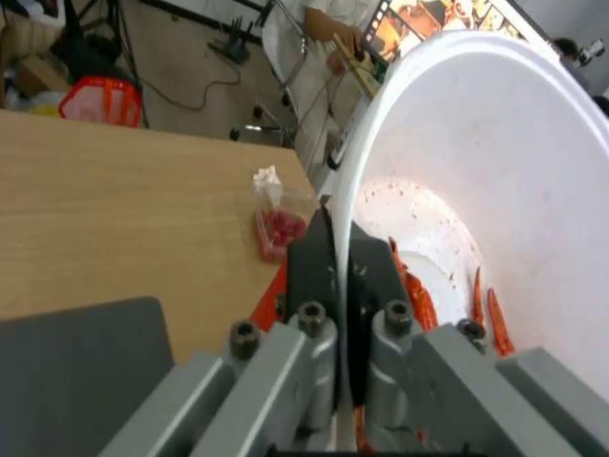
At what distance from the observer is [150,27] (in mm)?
2401

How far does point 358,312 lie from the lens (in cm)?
10.1

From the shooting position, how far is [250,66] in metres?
2.880

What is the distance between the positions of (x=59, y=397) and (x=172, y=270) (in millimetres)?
178

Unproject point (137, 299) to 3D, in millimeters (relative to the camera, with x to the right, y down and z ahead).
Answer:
(-214, 68, 429)

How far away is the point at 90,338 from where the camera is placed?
377 mm

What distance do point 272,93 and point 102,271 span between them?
2554 millimetres

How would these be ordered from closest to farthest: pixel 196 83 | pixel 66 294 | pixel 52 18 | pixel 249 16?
pixel 66 294 → pixel 52 18 → pixel 196 83 → pixel 249 16

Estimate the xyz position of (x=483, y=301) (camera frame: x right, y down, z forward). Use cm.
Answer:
(11.8, 3.6, 21.9)

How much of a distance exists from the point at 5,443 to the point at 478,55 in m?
0.432

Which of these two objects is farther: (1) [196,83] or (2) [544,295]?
(1) [196,83]

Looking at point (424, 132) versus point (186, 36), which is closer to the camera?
point (424, 132)

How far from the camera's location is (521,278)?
21.2 centimetres

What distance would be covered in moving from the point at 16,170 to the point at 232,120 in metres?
1.919

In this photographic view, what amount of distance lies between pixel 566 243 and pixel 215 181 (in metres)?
0.544

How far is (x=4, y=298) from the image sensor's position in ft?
1.170

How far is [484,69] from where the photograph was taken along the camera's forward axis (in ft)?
0.552

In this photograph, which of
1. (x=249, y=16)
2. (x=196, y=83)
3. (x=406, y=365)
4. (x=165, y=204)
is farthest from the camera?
(x=249, y=16)

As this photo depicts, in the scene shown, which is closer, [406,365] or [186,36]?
[406,365]

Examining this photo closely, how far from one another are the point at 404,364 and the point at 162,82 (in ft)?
7.756

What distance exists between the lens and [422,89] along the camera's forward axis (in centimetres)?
16.8

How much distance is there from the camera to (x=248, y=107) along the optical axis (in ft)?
8.187

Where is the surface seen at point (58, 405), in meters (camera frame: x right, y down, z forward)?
(-0.246, 0.133, 0.330)
